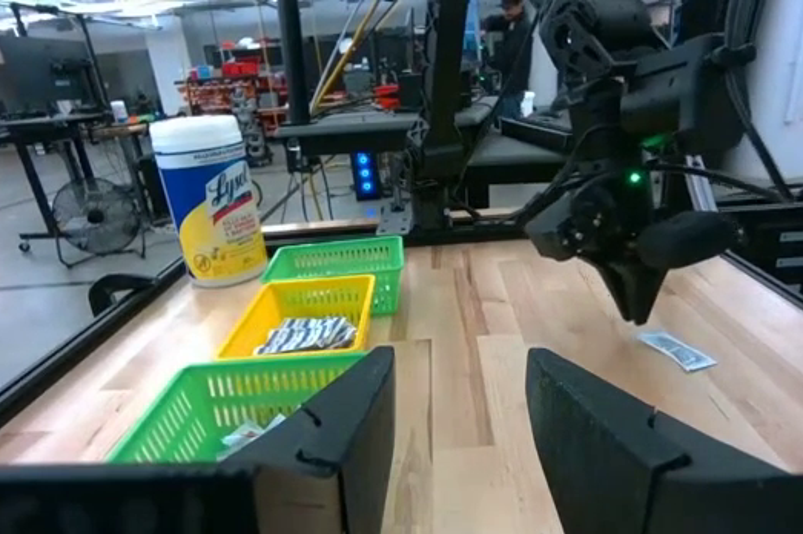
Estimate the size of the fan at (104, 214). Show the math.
Physical size ~ 55.1 cm
Edges: (57, 223), (137, 209)
Apparent size = sqrt((137 - 57)**2 + (223 - 209)**2) = 81 px
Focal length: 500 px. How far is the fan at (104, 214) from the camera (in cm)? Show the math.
Depth = focal length * physical size / apparent size = 500 * 55.1 / 81 = 340.1 cm
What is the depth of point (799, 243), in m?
0.784
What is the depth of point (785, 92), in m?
3.383
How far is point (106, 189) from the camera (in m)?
3.425
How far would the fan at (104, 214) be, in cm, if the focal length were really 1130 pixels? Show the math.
Depth = focal length * physical size / apparent size = 1130 * 55.1 / 81 = 768.7 cm
